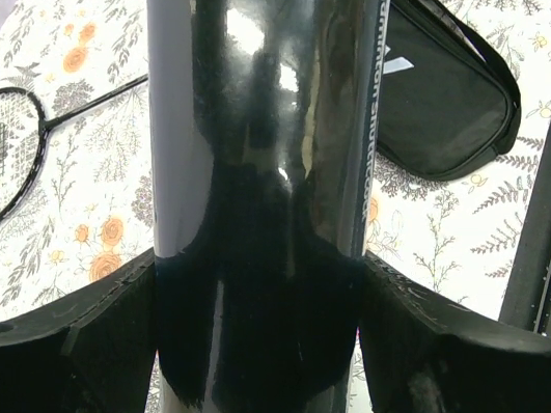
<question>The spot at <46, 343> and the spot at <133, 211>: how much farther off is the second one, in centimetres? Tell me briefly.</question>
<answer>34.0 centimeters.</answer>
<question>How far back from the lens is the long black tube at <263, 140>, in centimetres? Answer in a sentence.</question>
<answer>It's roughly 9.3 centimeters from the lens.</answer>
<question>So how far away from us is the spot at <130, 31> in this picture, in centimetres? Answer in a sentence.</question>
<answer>Its depth is about 48.9 centimeters.</answer>
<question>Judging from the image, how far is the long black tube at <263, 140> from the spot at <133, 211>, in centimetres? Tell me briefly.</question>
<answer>~34.5 centimeters</answer>
